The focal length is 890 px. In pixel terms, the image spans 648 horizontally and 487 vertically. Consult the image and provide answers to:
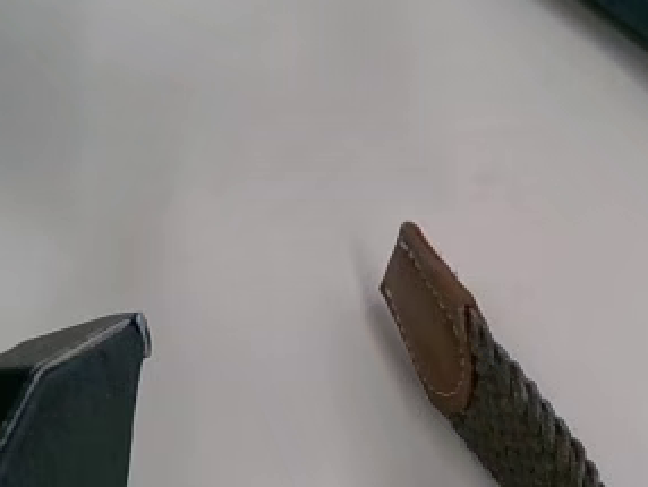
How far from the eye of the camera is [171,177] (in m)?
0.225

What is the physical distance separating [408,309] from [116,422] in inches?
3.81

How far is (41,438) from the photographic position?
0.234ft

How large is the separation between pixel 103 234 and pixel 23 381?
0.465 feet

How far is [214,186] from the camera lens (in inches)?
8.80

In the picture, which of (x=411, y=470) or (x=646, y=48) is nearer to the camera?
(x=411, y=470)

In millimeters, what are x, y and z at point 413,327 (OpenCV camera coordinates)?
(18, 17, 180)

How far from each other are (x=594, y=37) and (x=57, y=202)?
0.177 m

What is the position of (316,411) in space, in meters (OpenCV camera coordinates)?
(-0.002, 0.034, 0.179)

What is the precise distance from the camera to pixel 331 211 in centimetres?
21.9

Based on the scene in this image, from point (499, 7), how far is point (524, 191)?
3.72 inches

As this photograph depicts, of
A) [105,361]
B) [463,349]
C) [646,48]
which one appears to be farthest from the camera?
[646,48]

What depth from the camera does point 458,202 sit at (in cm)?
22.6

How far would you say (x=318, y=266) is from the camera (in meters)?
0.207

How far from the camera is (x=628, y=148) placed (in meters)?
0.251

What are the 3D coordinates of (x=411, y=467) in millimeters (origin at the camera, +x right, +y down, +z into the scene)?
(17, 44, 170)

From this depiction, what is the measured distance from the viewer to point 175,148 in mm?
233

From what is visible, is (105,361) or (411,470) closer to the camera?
(105,361)

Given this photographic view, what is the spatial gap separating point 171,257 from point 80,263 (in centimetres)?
2.0

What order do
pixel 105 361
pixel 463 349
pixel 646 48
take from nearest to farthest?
1. pixel 105 361
2. pixel 463 349
3. pixel 646 48

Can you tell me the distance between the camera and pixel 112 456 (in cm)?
9.0

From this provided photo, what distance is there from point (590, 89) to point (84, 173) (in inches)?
5.87
